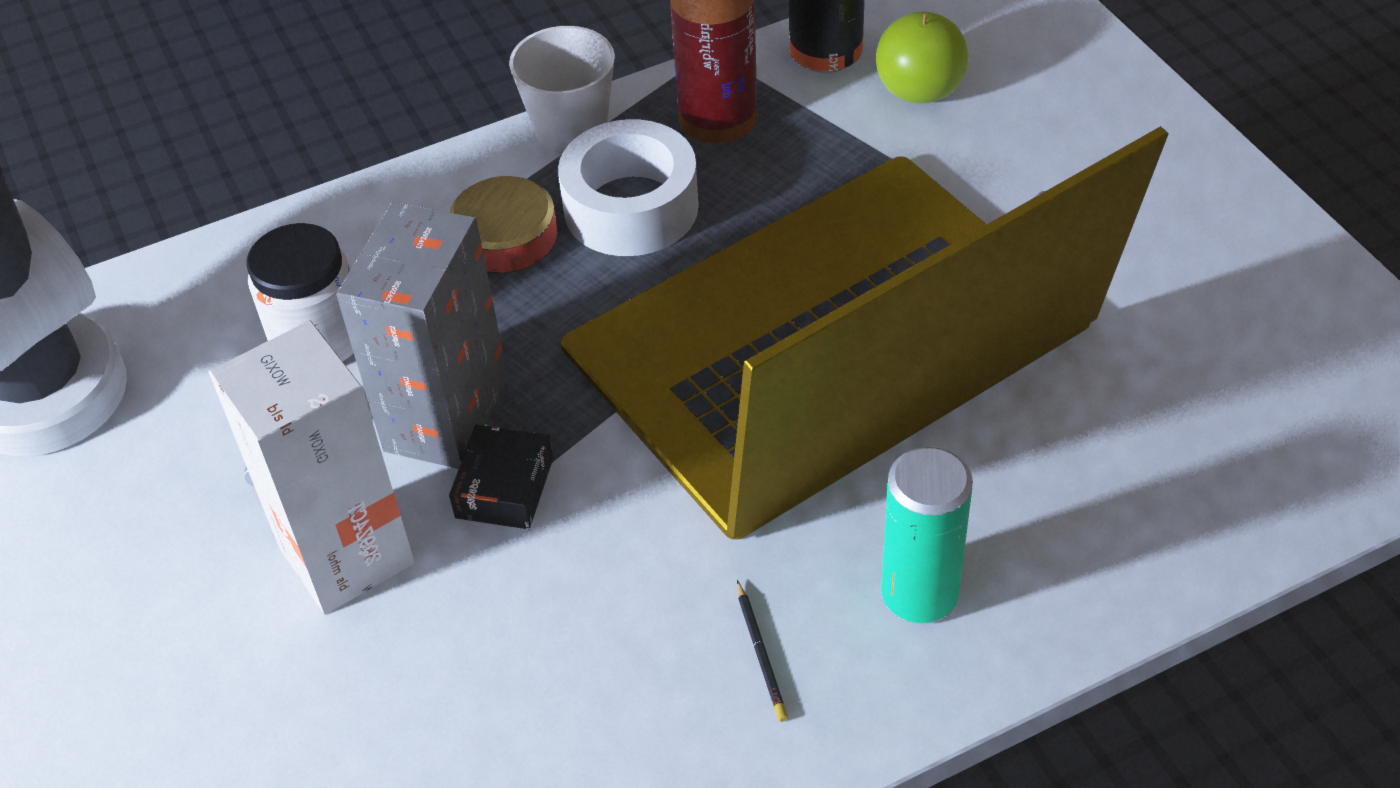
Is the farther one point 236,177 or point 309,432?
point 236,177

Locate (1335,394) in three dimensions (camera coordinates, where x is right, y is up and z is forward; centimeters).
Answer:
(47.2, 0.0, 129.3)

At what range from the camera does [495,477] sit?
48.81 inches

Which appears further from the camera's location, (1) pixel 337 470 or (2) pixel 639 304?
(2) pixel 639 304

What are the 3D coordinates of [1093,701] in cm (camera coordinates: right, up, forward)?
(26.3, -20.5, 116.2)

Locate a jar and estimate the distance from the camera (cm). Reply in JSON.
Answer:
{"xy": [299, 282], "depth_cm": 128.1}

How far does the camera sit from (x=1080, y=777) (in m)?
1.830

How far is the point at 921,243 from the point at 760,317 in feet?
0.494

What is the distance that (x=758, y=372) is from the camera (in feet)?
3.454

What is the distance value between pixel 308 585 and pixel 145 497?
0.168 metres

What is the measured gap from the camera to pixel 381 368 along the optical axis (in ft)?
3.986

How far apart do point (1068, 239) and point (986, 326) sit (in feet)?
0.270

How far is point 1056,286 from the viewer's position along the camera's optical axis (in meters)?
1.241

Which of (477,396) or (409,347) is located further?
(477,396)

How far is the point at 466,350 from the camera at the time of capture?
4.068ft

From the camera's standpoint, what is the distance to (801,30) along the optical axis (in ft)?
4.999

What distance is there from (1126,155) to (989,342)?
0.170 metres

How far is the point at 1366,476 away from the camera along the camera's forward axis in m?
1.244
